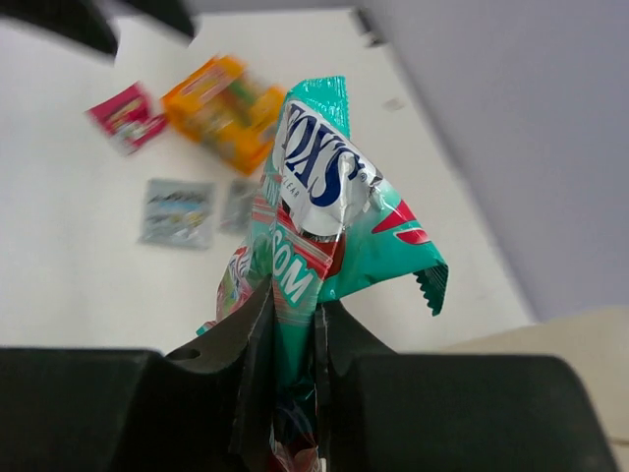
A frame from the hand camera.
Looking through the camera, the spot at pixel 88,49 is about 0.18 m away.
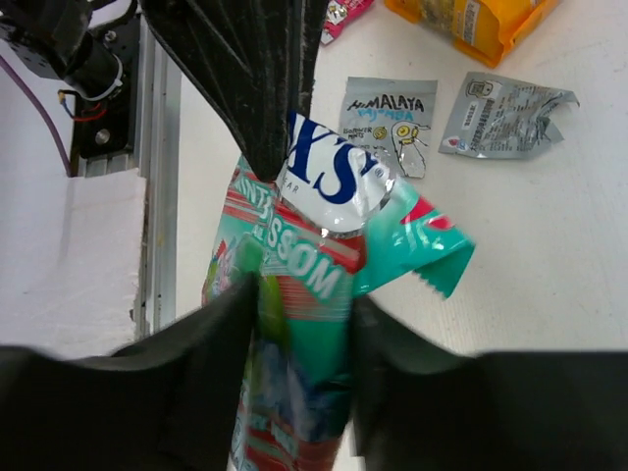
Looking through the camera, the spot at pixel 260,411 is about 0.13 m away.
